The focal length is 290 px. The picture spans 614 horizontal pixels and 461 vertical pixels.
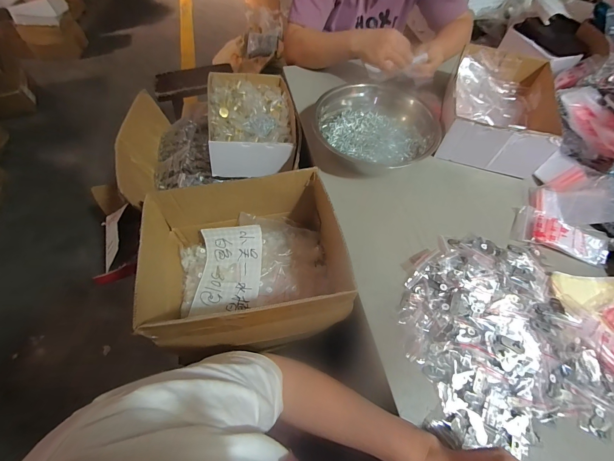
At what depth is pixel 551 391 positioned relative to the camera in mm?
382

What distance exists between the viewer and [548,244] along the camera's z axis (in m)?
0.509

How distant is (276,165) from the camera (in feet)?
2.154

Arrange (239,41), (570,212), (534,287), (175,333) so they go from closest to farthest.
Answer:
(175,333) < (534,287) < (570,212) < (239,41)

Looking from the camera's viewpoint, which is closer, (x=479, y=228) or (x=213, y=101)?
(x=479, y=228)

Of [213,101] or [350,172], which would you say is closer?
[350,172]

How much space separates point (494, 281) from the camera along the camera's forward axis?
439 millimetres

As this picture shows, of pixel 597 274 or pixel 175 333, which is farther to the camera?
pixel 597 274

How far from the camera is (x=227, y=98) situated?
2.393 feet

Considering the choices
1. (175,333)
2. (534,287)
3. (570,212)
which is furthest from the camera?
(570,212)

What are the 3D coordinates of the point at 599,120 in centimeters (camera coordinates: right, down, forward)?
(56.9, -21.4, 55.9)

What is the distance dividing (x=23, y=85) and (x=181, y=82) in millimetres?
1286

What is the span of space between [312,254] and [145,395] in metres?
0.455

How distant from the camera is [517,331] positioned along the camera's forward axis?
0.397 m

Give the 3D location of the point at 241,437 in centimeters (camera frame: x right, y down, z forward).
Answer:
(-5.5, 17.3, 24.0)

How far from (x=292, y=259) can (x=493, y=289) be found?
1.203ft

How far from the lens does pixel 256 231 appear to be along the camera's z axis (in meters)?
0.591

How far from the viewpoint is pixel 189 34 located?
227.7 centimetres

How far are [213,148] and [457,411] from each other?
605mm

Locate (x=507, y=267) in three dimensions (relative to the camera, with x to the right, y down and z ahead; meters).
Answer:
(0.323, 0.060, 0.464)

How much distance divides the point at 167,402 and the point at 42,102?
94.79 inches

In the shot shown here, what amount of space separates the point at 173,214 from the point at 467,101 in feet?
2.159

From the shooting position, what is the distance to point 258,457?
247mm
